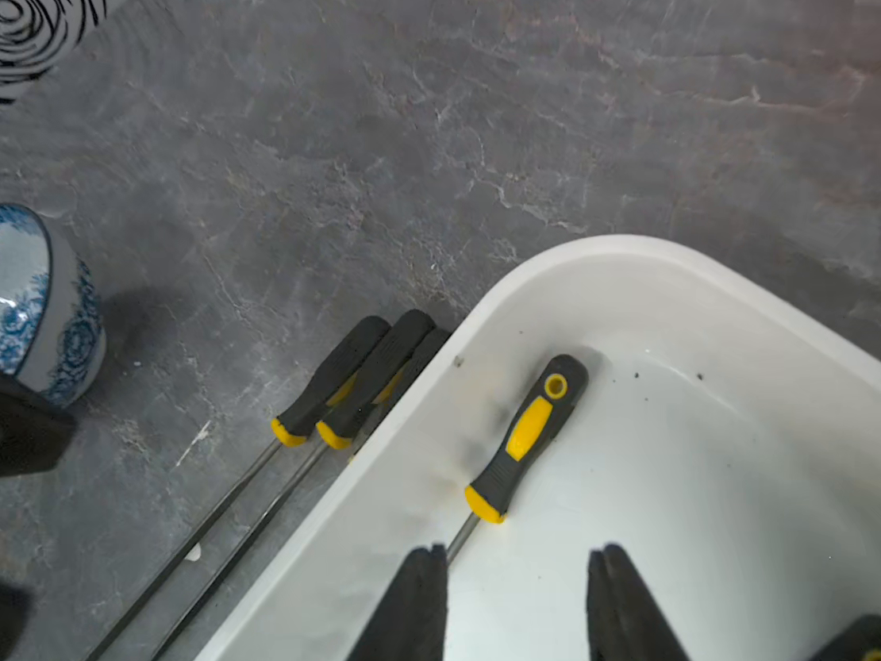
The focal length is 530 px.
- Q: how far are the fingertips from the white rounded plastic storage box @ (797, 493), in millimeters? Just the number.
= 121
